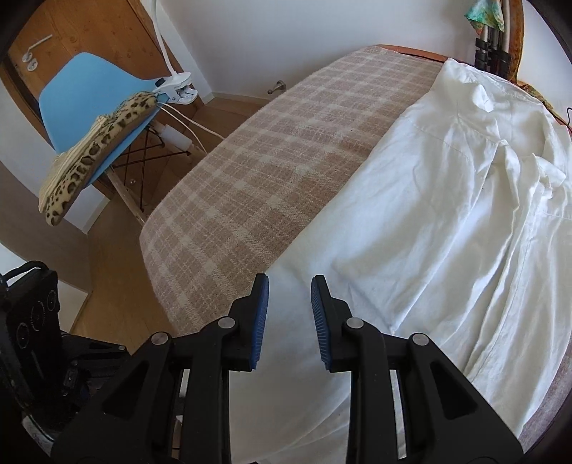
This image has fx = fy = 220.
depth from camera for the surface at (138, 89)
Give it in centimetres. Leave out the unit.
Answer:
50.1
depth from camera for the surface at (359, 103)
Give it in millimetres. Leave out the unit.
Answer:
221
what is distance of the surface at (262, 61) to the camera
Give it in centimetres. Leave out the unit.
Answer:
72.7
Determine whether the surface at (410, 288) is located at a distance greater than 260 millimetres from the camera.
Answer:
nope
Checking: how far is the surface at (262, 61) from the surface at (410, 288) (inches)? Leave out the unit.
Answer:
37.8
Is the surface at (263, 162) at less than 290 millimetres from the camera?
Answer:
yep
